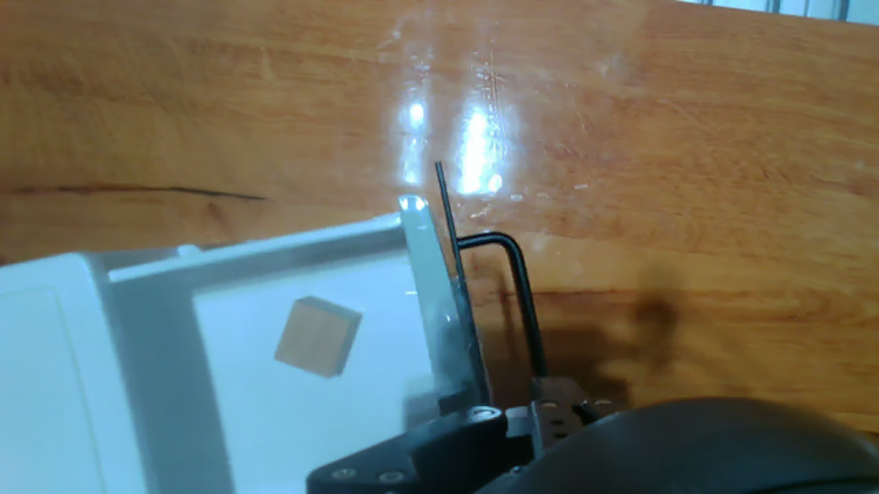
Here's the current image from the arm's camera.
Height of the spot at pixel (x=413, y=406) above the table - 11 cm
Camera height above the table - 43 cm
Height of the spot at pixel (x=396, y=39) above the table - 0 cm
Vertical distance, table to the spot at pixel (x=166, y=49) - 0 cm
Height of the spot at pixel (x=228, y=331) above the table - 11 cm
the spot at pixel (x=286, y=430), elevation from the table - 11 cm
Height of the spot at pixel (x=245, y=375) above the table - 11 cm
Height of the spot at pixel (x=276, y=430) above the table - 11 cm
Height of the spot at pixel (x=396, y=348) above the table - 11 cm
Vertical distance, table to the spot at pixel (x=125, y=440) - 20 cm
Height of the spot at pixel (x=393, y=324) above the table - 11 cm
